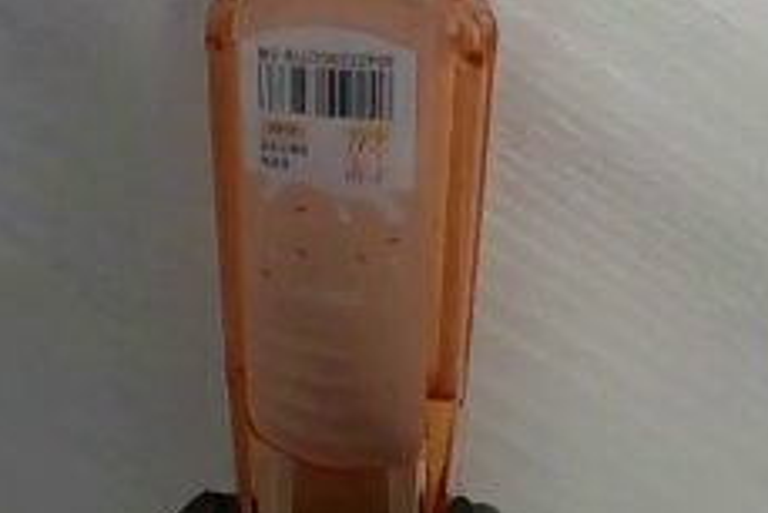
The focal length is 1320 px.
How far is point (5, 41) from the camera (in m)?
0.139
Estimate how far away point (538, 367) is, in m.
0.158
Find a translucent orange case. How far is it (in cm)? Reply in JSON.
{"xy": [347, 62], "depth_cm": 11.7}
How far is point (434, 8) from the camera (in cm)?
11.7
